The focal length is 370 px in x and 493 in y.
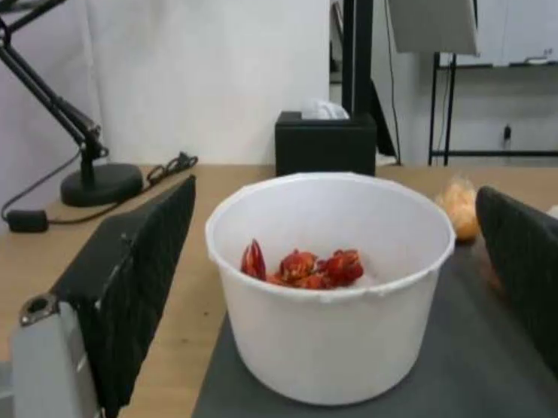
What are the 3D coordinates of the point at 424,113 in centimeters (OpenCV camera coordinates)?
(120.6, -59.6, 293.2)

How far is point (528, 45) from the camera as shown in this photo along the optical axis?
2.547m

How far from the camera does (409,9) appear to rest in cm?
182.5

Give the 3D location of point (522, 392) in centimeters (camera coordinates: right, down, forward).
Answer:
(20.6, 11.7, 29.5)

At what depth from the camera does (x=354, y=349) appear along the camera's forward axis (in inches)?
10.61

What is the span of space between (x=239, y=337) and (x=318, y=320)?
92 millimetres

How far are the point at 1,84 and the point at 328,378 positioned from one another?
91.0 cm

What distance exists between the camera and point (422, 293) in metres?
0.275

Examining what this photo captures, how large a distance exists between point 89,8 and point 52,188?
0.326 metres

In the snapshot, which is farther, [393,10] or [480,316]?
[393,10]

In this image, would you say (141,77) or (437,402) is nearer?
(437,402)

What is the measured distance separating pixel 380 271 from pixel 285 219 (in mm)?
120

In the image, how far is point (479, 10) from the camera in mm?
2532

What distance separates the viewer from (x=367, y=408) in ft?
0.969

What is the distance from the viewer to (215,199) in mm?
694

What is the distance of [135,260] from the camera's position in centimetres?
9.1

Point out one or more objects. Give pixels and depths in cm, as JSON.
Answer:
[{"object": "bowl", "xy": [329, 296], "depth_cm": 24.6}]

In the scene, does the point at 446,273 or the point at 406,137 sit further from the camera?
the point at 406,137
